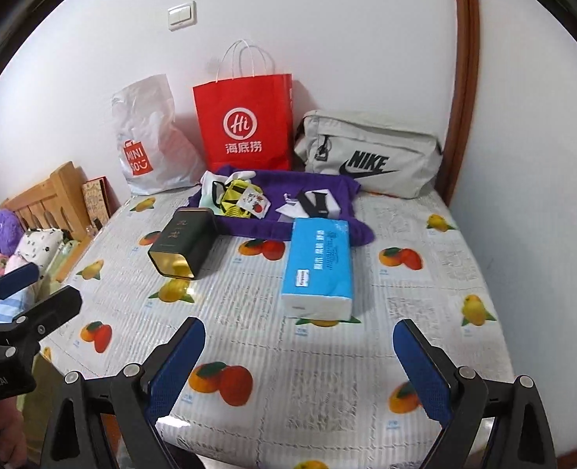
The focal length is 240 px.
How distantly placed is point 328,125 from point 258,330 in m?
0.466

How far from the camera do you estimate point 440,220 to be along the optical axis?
18.72 inches

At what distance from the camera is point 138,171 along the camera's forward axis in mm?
546

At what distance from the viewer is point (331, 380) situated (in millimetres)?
241

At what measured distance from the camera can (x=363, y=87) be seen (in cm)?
55.9

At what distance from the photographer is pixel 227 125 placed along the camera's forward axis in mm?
548

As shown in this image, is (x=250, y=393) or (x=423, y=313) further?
(x=423, y=313)

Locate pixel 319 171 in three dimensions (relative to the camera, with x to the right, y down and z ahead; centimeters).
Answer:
(7.3, -15.5, 57.1)

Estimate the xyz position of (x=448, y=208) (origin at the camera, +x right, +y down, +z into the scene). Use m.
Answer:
(0.538, -0.099, 0.686)

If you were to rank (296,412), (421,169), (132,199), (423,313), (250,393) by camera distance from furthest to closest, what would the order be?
(132,199) → (421,169) → (423,313) → (250,393) → (296,412)

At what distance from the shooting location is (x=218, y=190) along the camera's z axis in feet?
1.597

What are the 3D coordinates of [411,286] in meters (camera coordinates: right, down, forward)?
(0.195, 0.080, 0.340)

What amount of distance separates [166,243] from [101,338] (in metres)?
0.201

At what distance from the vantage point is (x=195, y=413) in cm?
20.9

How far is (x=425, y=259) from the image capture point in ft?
1.254

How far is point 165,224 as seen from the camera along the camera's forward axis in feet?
1.652

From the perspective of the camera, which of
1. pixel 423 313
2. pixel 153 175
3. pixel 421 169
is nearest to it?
pixel 423 313

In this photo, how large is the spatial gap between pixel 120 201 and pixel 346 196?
0.916m

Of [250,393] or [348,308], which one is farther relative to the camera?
[348,308]

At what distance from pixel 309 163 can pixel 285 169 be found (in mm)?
72

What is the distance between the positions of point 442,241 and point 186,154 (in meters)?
0.647

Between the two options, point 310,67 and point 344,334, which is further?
point 310,67

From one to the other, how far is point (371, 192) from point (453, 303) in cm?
34.0
